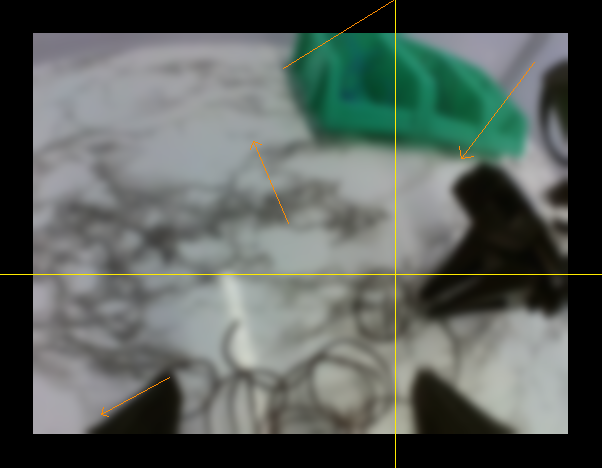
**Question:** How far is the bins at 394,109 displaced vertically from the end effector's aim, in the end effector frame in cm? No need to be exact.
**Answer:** 9 cm up

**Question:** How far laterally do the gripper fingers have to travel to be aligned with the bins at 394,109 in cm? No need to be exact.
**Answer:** 10 cm to the right

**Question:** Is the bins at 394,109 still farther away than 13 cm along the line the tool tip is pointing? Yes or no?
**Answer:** yes

